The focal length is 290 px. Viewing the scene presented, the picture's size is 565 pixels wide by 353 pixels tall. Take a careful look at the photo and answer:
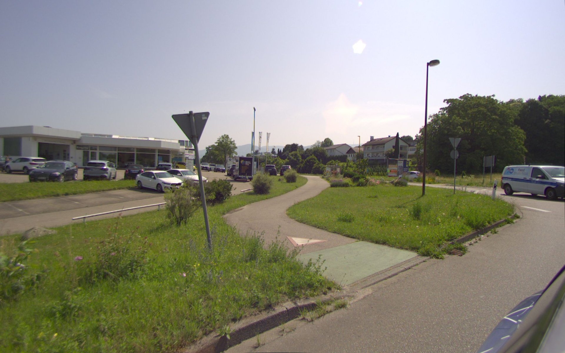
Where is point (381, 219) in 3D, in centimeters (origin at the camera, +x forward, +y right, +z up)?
(868, 305, -132)

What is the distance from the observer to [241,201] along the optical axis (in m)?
15.3

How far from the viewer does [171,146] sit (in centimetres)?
4828

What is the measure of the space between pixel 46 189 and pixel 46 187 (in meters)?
0.46

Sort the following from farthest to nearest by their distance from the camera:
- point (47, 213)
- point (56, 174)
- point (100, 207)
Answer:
point (56, 174) > point (100, 207) > point (47, 213)

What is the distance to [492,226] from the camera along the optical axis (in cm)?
757

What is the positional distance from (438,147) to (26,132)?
83615mm

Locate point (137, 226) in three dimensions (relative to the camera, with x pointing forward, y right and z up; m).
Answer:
(9.97, -4.81, -1.76)

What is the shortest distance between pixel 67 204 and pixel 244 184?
14.1 metres

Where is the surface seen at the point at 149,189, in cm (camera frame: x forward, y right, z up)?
(2260, -1002, -122)

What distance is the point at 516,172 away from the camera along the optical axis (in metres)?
18.7

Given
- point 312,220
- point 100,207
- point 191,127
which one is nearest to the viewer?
point 191,127

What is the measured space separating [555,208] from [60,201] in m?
24.3

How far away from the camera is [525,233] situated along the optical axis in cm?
713

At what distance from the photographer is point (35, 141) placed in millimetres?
38968

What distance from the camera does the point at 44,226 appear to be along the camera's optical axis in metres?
9.81

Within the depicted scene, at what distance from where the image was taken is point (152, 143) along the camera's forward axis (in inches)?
1805

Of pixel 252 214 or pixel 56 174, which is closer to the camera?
pixel 252 214

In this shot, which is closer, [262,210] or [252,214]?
[252,214]

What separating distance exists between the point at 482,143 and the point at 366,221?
85.2m

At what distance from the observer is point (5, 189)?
17522 mm

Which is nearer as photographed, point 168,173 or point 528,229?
point 528,229

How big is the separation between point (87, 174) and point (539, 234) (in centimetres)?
2645
